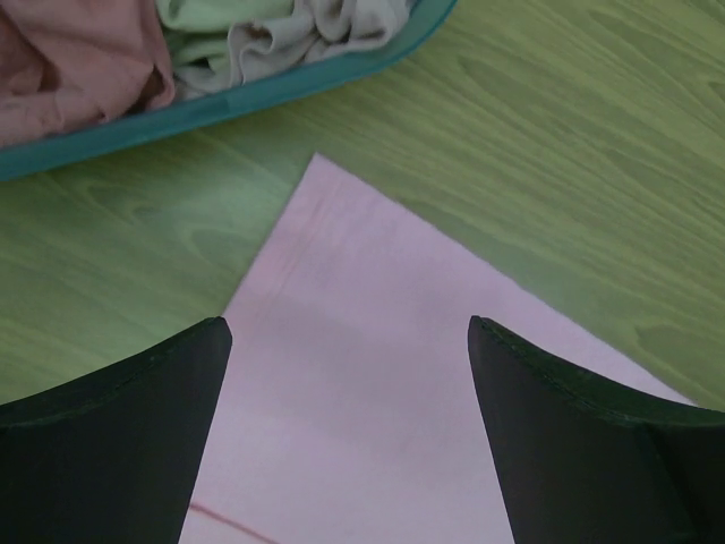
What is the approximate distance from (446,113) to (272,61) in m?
0.119

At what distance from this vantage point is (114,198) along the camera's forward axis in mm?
257

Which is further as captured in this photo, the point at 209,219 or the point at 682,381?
the point at 682,381

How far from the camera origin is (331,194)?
0.271 meters

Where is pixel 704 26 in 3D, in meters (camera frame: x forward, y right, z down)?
(0.291, 0.224, -0.166)

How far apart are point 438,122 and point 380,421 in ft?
0.635

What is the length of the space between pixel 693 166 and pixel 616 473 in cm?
31.8

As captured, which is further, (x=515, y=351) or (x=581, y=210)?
(x=581, y=210)

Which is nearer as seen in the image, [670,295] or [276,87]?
[276,87]

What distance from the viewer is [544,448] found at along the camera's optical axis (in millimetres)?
91

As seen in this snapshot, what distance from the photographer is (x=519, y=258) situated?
0.952 feet

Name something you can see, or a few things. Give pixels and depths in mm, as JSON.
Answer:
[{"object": "grey-blue oval basket", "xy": [228, 102], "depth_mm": 184}]

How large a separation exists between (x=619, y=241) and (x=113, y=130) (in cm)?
30.2

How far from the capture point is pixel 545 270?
0.293 m

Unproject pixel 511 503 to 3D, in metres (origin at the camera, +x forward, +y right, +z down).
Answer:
(0.112, 0.037, 0.057)

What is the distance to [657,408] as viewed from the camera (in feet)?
0.239

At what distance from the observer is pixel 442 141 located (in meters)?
0.277

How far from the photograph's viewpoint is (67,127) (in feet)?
0.602
